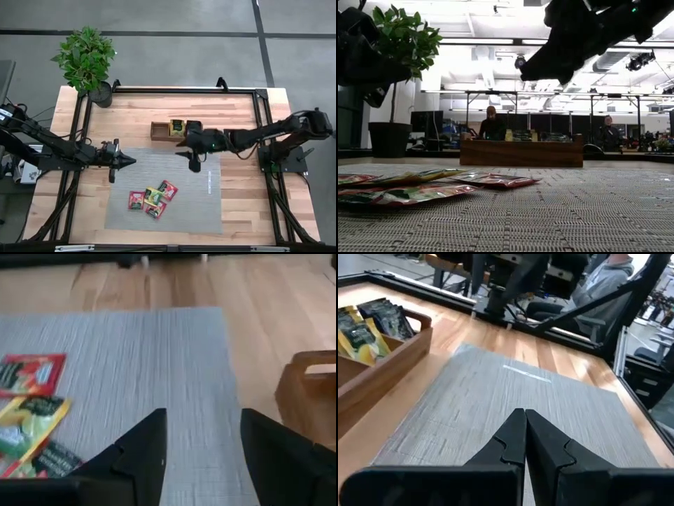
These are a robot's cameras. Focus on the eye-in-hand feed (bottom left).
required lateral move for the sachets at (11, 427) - Left
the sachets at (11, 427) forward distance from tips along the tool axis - 0.142 meters
